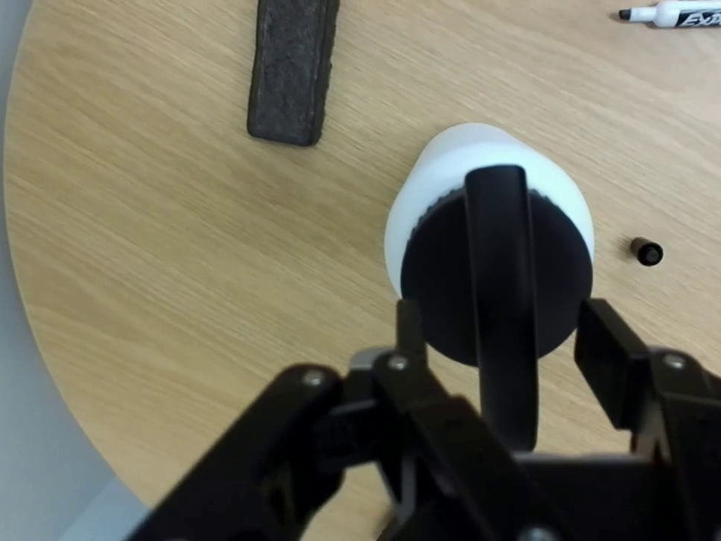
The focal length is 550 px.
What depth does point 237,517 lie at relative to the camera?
0.08 metres

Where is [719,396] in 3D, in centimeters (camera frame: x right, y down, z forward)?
(7.8, 2.7, 11.5)

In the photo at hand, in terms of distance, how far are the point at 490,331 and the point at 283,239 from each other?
0.32 meters

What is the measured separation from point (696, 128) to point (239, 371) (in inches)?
16.36

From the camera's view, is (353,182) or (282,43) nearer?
(282,43)

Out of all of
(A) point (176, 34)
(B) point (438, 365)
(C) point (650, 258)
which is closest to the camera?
(C) point (650, 258)

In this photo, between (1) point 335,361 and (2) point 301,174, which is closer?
(2) point 301,174

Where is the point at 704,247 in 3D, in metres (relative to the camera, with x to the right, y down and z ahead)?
(0.263, -0.018, 0.404)

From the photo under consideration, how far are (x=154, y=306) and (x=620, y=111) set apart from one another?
40.9 cm

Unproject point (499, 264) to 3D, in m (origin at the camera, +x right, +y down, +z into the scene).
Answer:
(0.038, -0.002, 0.149)

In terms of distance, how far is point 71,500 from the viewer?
87.6cm

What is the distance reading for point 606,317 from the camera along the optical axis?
0.14m

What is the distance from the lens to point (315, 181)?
0.44 m

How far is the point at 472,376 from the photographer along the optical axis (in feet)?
1.53

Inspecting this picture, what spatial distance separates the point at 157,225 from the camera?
0.47 m

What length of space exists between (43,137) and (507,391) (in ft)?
1.46

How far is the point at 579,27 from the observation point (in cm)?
37.4

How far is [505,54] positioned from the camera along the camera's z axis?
387 mm

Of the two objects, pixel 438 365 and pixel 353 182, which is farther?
pixel 438 365

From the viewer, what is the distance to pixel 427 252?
0.19m

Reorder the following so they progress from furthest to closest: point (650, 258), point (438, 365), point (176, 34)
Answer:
1. point (438, 365)
2. point (176, 34)
3. point (650, 258)

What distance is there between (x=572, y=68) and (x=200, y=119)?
28.0 centimetres

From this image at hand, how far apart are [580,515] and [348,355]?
40.0 cm
